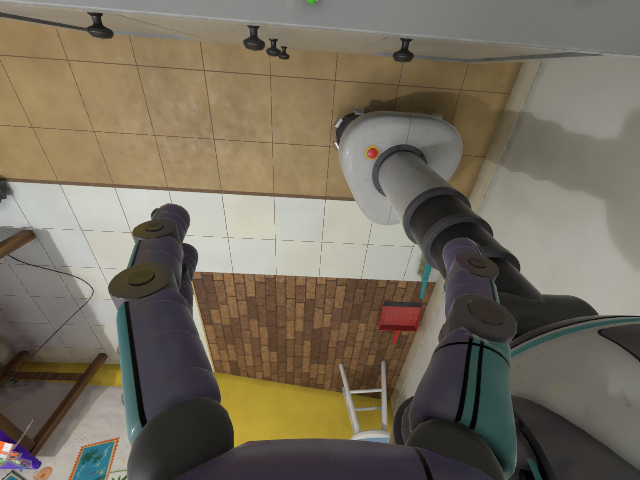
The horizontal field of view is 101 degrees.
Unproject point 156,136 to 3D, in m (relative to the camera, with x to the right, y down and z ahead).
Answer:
(-0.668, -0.423, 1.089)

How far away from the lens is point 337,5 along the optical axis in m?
0.30

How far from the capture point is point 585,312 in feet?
1.10

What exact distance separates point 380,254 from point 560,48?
1139 millimetres

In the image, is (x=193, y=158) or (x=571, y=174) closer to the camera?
(x=571, y=174)

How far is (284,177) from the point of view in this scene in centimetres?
118.6

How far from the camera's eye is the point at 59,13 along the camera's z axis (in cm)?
52.0

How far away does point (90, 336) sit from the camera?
175.6 centimetres

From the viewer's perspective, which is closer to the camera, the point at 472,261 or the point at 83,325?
the point at 472,261

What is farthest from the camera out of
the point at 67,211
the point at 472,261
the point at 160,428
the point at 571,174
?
the point at 67,211

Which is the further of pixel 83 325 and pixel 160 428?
pixel 83 325

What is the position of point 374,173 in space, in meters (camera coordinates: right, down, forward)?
(0.185, -0.226, 0.907)

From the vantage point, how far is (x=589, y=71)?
734 mm

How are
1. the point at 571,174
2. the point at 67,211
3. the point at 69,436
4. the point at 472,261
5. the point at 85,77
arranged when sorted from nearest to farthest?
the point at 472,261 → the point at 571,174 → the point at 85,77 → the point at 67,211 → the point at 69,436

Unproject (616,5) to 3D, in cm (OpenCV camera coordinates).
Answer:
(33.3, -26.4, 30.0)

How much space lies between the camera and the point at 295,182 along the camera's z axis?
3.935ft

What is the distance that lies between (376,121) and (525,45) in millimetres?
532

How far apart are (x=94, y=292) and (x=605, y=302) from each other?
2.21 meters

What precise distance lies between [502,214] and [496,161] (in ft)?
0.72

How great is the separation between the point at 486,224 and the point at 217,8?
1.737ft

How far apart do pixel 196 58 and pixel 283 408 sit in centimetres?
210.9

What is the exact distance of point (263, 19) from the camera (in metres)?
0.30

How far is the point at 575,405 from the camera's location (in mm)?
196
